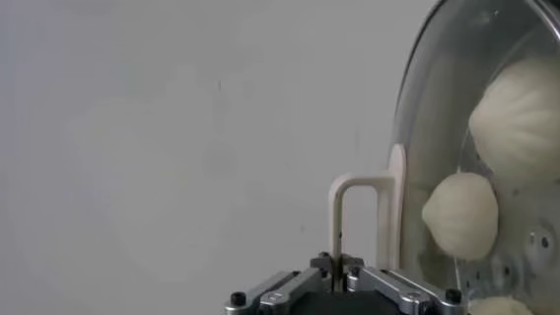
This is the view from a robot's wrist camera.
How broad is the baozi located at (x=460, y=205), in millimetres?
61 mm
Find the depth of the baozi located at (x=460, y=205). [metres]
0.266 m
